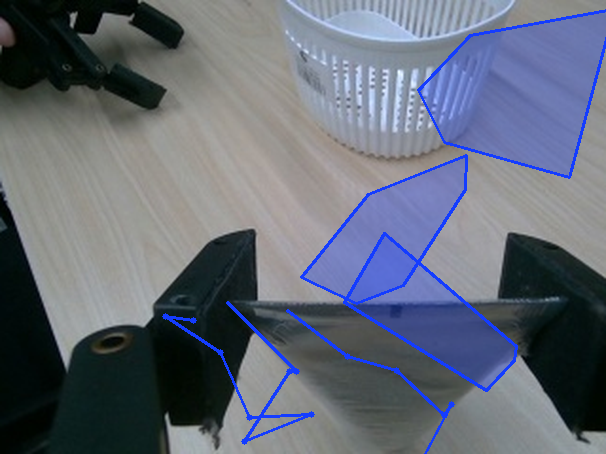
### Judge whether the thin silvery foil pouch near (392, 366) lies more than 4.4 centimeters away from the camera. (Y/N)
Y

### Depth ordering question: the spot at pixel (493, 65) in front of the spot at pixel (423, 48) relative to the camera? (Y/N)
N

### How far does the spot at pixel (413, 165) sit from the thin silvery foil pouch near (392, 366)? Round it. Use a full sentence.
The 3D distance between the thin silvery foil pouch near (392, 366) and the spot at pixel (413, 165) comes to 23 centimeters.

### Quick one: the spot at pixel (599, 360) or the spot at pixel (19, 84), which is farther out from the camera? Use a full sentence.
For the spot at pixel (19, 84) versus the spot at pixel (599, 360), the deeper object is the spot at pixel (19, 84).

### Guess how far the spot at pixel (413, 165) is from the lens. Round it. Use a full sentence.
The z-distance from the camera to the spot at pixel (413, 165) is 29 centimeters.

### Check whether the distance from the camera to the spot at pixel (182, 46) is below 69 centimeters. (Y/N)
Y

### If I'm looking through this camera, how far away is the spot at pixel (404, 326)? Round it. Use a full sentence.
Relative to the camera, the spot at pixel (404, 326) sits at a depth of 7 centimeters.

